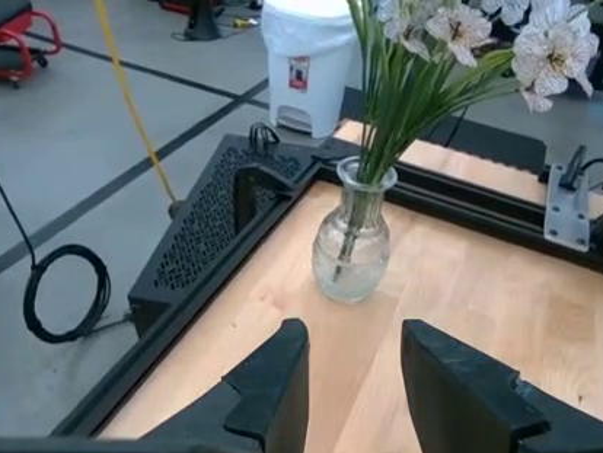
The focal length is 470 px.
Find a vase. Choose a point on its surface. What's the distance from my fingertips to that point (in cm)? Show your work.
Where the fingertips would meet: pixel (357, 349), depth ≈ 11.0 cm
Vase: pixel (354, 239), depth ≈ 41.5 cm
Ahead = object depth − fingertip depth = 41.5 − 11.0 = 30.5 cm
Right of the fingertips ≈ 2.5 cm
Down from the fingertips ≈ -4.3 cm
Total distance = √(ahead² + right² + down²) = √(30.5² + 2.5² + (-4.3)²) = 30.9 cm
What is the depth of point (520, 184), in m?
0.658
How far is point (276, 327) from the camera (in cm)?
43.5
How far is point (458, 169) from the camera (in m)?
0.671
